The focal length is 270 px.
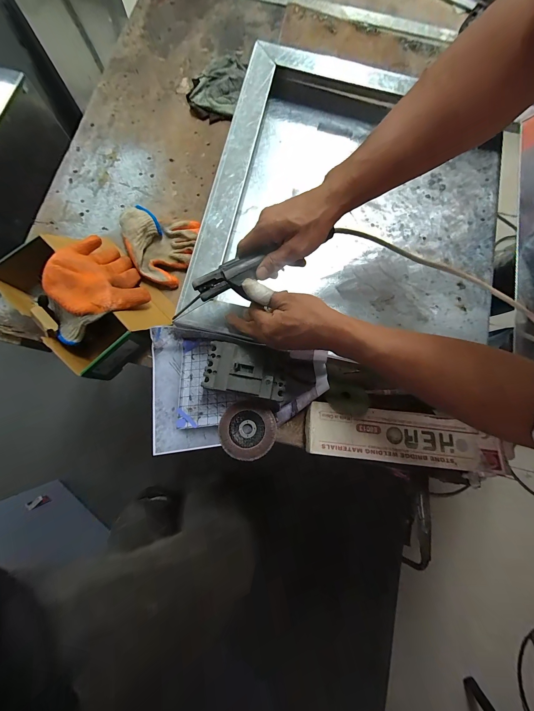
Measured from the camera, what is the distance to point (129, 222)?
0.498 meters

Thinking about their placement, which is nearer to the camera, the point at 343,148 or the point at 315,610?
the point at 343,148

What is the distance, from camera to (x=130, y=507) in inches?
34.73

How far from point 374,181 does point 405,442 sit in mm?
372

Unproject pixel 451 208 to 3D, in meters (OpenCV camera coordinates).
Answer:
(0.387, -0.308, 0.561)

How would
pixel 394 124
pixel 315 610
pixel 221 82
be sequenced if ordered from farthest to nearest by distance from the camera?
pixel 315 610
pixel 221 82
pixel 394 124

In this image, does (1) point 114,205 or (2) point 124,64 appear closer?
(1) point 114,205

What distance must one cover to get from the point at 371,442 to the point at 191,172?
2.059ft

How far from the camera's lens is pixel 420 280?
1.717 ft

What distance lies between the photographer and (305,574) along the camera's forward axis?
1.213 meters

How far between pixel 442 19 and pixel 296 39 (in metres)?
0.416

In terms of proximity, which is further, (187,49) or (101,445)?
(101,445)

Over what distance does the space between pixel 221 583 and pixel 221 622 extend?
5.5 centimetres

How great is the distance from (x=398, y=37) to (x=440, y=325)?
711 mm

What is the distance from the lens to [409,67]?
0.621 meters

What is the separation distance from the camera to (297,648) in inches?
33.95

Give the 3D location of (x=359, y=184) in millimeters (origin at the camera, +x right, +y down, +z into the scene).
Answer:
(105, -194, 304)

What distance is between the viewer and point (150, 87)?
598 mm

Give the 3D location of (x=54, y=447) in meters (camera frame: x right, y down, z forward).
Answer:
(-0.839, 0.365, 1.058)

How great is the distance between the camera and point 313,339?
33.6 cm

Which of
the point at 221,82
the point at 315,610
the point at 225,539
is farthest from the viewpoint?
the point at 315,610

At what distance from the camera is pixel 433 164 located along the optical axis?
1.012ft

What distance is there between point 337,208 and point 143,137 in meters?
0.521
